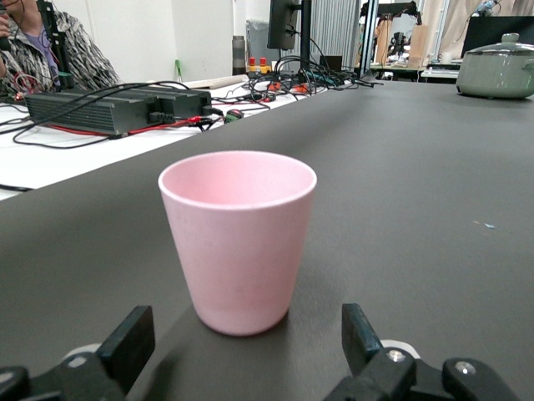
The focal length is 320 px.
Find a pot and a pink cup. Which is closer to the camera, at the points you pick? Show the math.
Pot: pixel (497, 70), depth ~ 102.0 cm
Pink cup: pixel (236, 248), depth ~ 13.5 cm
Depths: 13.5 < 102.0
Closer: pink cup
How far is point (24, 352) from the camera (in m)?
0.160
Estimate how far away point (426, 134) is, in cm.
59.1
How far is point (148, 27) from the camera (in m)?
2.502
